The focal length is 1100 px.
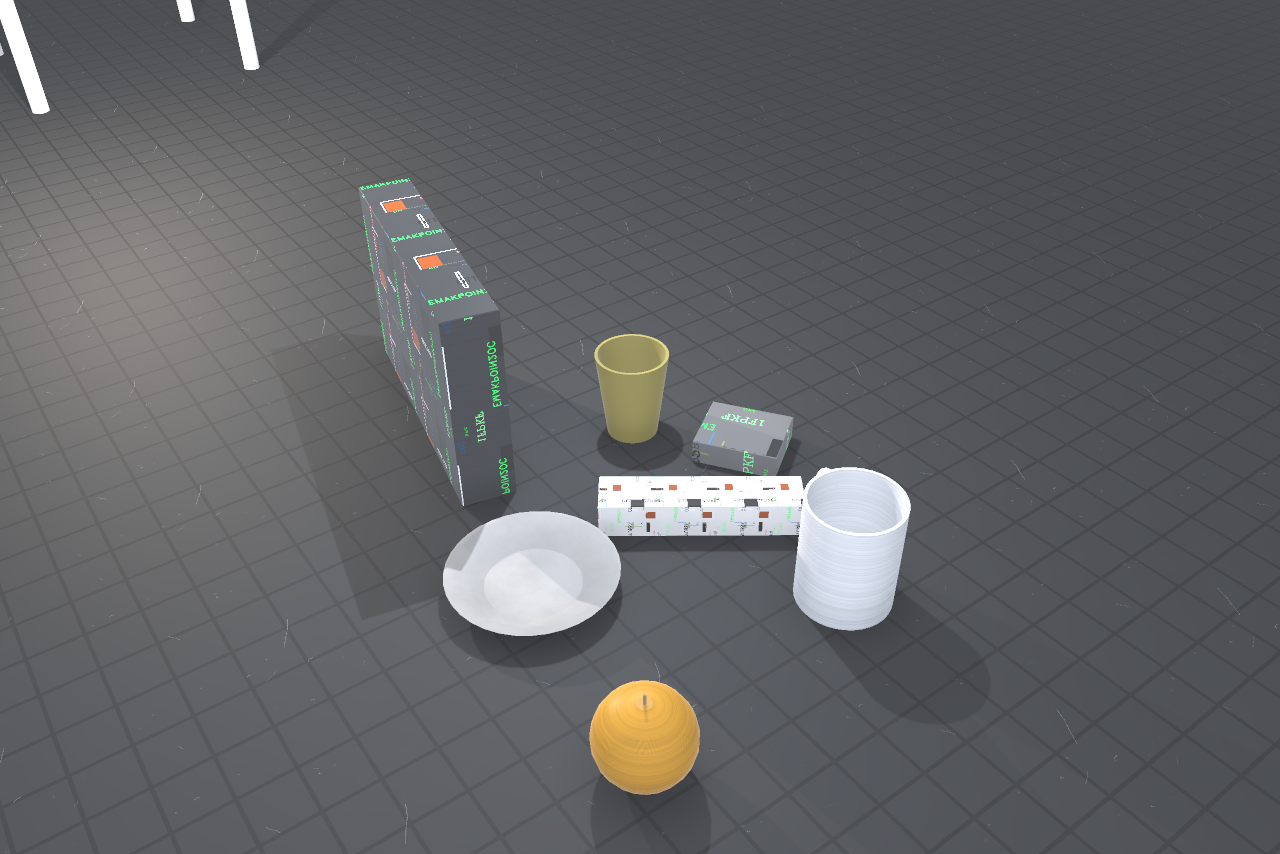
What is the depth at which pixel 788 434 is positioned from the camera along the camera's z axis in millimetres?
1132

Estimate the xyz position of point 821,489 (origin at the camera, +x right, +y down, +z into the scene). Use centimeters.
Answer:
(15.6, 5.4, 94.6)

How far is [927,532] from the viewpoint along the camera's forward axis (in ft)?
3.40

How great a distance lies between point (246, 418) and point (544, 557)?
15.97 inches

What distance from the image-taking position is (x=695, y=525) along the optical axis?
1.03 metres

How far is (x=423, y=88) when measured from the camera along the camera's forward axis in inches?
79.11

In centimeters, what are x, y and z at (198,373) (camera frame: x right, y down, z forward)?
(-50.7, -6.1, 126.0)

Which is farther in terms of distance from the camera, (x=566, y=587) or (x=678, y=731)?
(x=566, y=587)

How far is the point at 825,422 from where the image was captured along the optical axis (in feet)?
3.87

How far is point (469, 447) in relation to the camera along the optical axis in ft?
3.39

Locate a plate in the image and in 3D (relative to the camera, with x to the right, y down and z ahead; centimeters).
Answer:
[531, 573], at (-9.8, 13.2, 99.0)

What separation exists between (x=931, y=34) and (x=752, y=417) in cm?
144.6

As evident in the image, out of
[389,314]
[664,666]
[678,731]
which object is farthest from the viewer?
[389,314]

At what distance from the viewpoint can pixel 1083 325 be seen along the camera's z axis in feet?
4.38

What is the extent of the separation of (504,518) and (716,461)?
228 millimetres

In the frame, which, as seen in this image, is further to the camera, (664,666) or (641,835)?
(664,666)

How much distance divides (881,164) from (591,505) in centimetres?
92.2

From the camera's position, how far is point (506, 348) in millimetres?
1300
